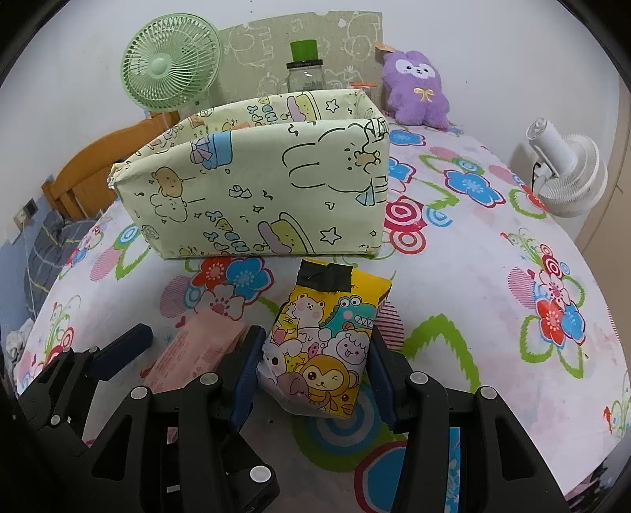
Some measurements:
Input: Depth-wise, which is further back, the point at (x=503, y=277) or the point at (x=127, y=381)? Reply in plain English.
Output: When the point at (x=503, y=277) and the point at (x=127, y=381) are compared by camera distance, the farther is the point at (x=503, y=277).
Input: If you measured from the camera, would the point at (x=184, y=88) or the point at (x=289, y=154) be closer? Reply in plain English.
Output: Of the point at (x=184, y=88) and the point at (x=289, y=154), nearest the camera position is the point at (x=289, y=154).
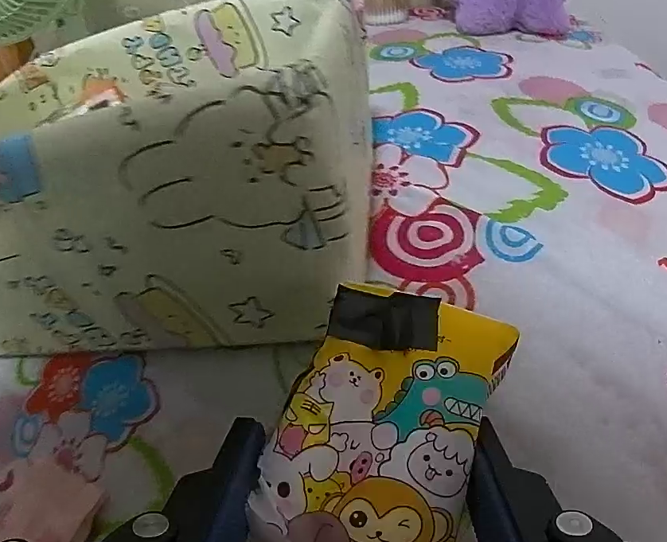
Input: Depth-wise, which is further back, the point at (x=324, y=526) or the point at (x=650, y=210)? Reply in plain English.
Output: When the point at (x=324, y=526) and the point at (x=650, y=210) are compared by camera distance, the farther is the point at (x=650, y=210).
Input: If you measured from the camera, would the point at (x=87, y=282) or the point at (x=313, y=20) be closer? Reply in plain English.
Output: Of the point at (x=87, y=282) and the point at (x=313, y=20), nearest the camera position is the point at (x=87, y=282).
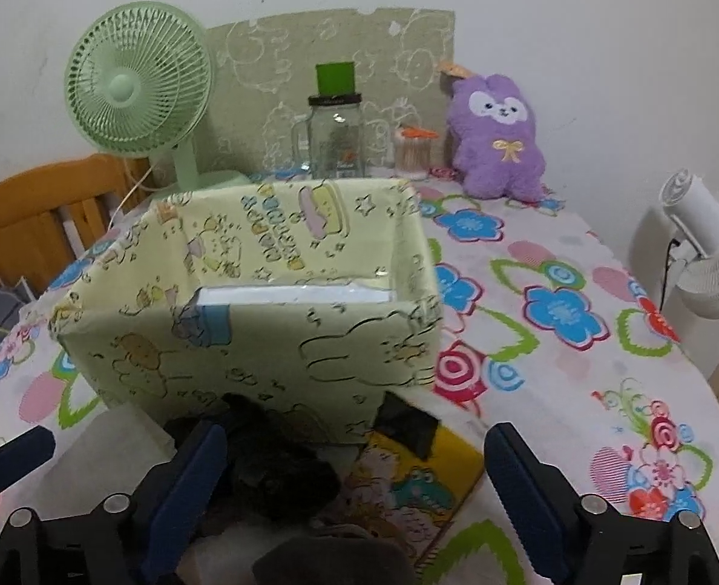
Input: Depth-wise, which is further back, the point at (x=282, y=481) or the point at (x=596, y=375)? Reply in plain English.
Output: When the point at (x=282, y=481) and the point at (x=596, y=375) are compared by camera distance, the farther is the point at (x=596, y=375).
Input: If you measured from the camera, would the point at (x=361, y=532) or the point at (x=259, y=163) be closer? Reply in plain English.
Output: Of the point at (x=361, y=532) and the point at (x=259, y=163), nearest the camera position is the point at (x=361, y=532).
